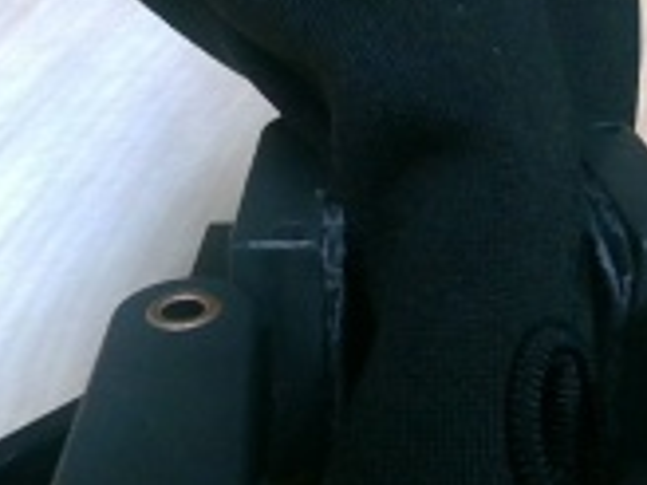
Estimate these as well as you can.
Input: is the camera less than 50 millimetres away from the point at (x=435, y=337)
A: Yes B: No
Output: B
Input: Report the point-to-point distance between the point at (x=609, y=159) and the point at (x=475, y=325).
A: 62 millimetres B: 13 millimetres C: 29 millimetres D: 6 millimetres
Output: C
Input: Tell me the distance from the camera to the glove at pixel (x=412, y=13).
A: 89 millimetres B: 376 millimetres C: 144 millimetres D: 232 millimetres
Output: A
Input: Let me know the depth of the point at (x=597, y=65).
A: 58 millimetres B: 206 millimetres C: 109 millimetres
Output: C
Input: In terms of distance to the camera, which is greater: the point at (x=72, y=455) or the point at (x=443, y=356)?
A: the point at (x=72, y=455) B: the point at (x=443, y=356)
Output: B
